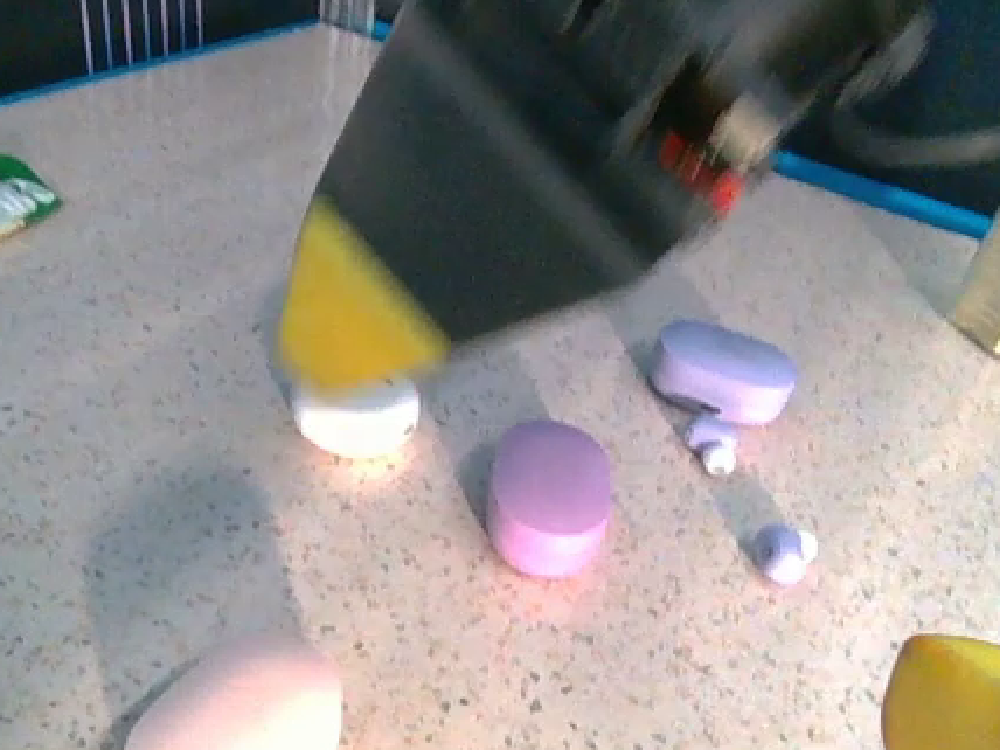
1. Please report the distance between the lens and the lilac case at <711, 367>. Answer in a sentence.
The distance from the camera to the lilac case at <711, 367> is 37.5 centimetres.
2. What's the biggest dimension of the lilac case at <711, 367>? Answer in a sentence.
The real-world length of the lilac case at <711, 367> comes to approximately 5.5 centimetres.
